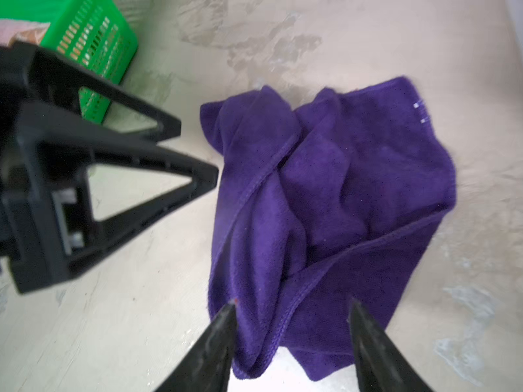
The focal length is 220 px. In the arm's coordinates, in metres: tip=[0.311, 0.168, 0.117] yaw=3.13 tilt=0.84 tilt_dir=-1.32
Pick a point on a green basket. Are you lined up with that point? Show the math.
Green basket: at (94, 44)
Going straight down, the gripper lands at: (317, 301)
Offset right in the image ~ -0.281 m
Offset up in the image ~ 0.291 m
Image right, in the arm's axes = (cos(yaw), sin(yaw)) = (cos(3.13), sin(3.13)) = (-1.000, 0.012)
Image up, in the arm's axes = (-sin(yaw), cos(yaw)) = (-0.012, -1.000)
Move = offset right * image right + offset up * image up = -0.281 * (-1.000, 0.012) + 0.291 * (-0.012, -1.000) = (0.278, -0.294) m
New position = tip + move = (0.311, 0.168) + (0.278, -0.294) = (0.589, -0.126) m
Distance to move = sqrt(0.278**2 + (-0.294)**2) = 0.405 m
Lined up (within 0.02 m)? 0.405 >= 0.02, so no
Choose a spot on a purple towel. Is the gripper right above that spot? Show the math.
Purple towel: at (339, 170)
Going straight down, the gripper lands at: (317, 301)
Offset right in the image ~ 0.023 m
Offset up in the image ~ 0.089 m
Image right, in the arm's axes = (cos(yaw), sin(yaw)) = (cos(3.13), sin(3.13)) = (-1.000, 0.012)
Image up, in the arm's axes = (-sin(yaw), cos(yaw)) = (-0.012, -1.000)
Move = offset right * image right + offset up * image up = 0.023 * (-1.000, 0.012) + 0.089 * (-0.012, -1.000) = (-0.024, -0.089) m
New position = tip + move = (0.311, 0.168) + (-0.024, -0.089) = (0.287, 0.079) m
Distance to move = sqrt((-0.024)**2 + (-0.089)**2) = 0.092 m
Lined up (within 0.02 m)? 0.092 >= 0.02, so no
